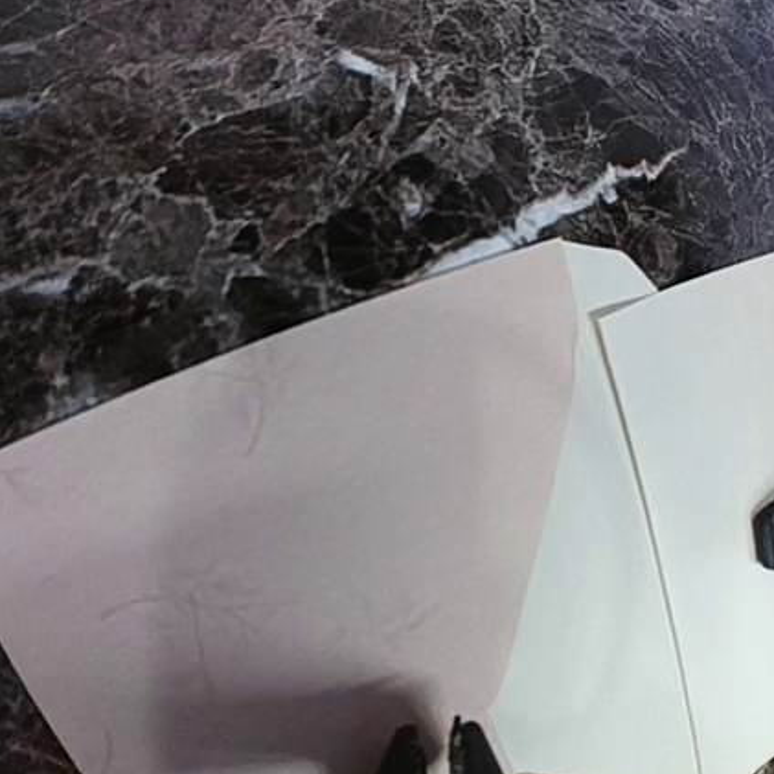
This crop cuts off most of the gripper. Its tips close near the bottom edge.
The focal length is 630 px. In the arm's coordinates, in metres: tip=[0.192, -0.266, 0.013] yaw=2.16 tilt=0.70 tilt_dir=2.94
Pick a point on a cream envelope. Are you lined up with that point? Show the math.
Cream envelope: at (258, 563)
Spot straight below the gripper: (424, 738)
Gap right in the picture: about -0.026 m
Gap up in the picture: about 0.033 m
Picture right, in the arm's axes = (cos(yaw), sin(yaw)) = (cos(2.16), sin(2.16)) = (-0.556, 0.831)
Picture up, in the arm's axes = (-sin(yaw), cos(yaw)) = (-0.831, -0.556)
Move = gap right * picture right + gap up * picture up = -0.026 * (-0.556, 0.831) + 0.033 * (-0.831, -0.556) = (-0.013, -0.040) m
Goal = tip + move = (0.192, -0.266) + (-0.013, -0.040) = (0.179, -0.306) m
Length of the move = sqrt((-0.013)^2 + (-0.040)^2) = 0.042 m
Lined up (within 0.02 m)? 0.042 >= 0.02, so no
